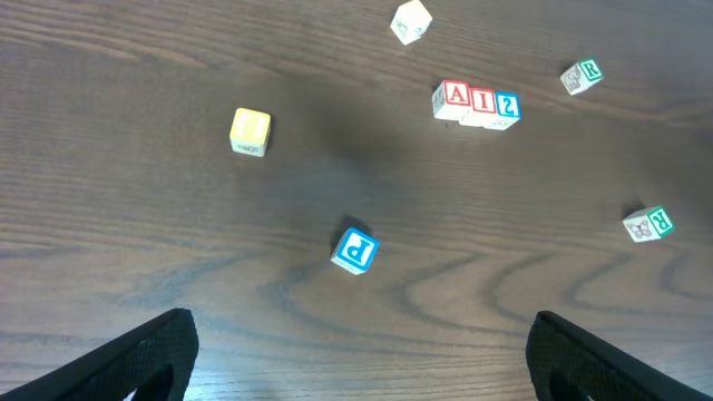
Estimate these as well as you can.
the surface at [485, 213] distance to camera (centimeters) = 38.5
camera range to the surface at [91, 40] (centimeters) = 33.1
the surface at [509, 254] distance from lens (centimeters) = 37.9
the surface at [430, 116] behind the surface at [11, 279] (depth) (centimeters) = 13.1
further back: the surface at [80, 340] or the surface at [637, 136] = surface at [637, 136]
